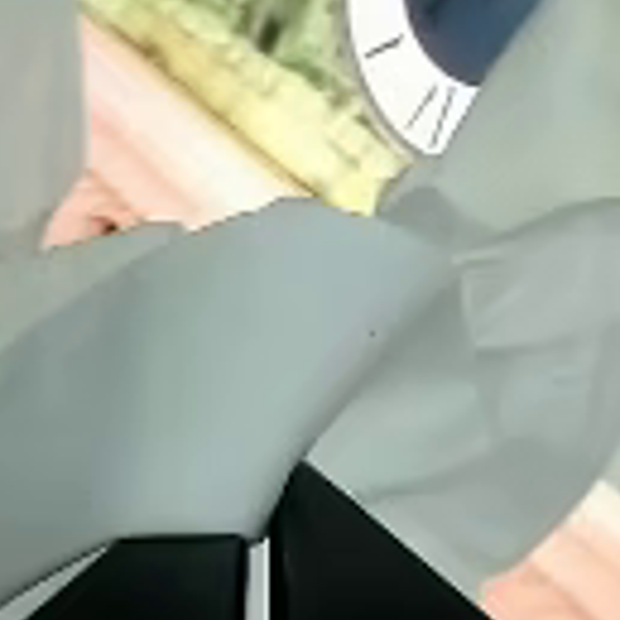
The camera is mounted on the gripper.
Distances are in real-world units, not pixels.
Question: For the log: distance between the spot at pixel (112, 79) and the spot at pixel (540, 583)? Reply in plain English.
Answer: Roughly 0.239 m in a straight line.

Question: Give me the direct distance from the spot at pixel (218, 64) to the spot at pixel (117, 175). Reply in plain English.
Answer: Estimated: 0.055 m.

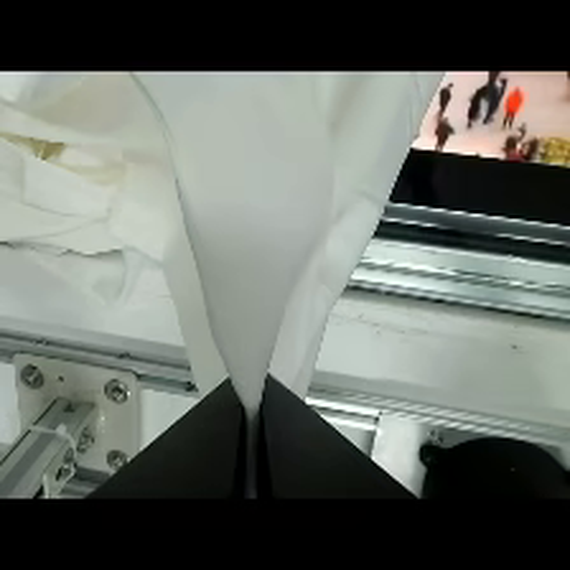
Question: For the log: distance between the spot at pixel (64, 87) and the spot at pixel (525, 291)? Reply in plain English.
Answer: Roughly 0.314 m in a straight line.

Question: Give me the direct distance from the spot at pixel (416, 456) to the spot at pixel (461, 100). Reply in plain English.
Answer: Estimated: 0.253 m.

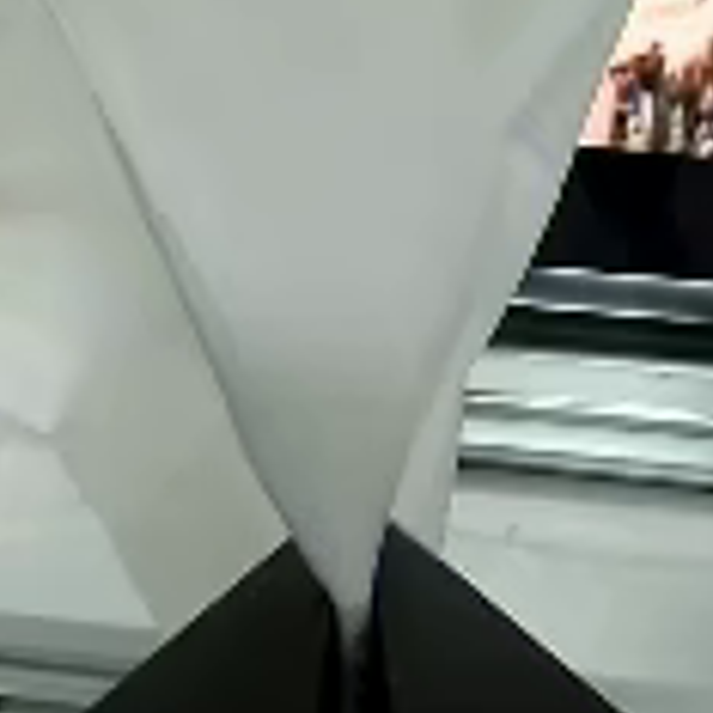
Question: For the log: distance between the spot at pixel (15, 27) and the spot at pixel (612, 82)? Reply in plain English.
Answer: Roughly 0.161 m in a straight line.

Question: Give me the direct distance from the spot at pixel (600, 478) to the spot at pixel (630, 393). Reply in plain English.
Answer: Estimated: 0.028 m.

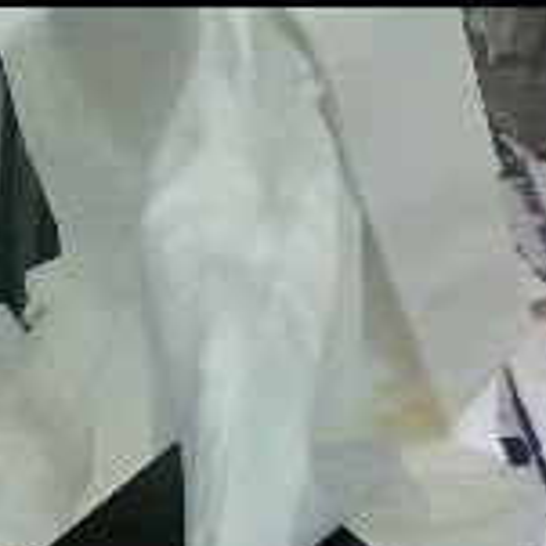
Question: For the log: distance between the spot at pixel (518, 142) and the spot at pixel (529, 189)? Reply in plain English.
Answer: Roughly 0.045 m in a straight line.

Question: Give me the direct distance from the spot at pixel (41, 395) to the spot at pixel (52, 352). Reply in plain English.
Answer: Estimated: 0.026 m.

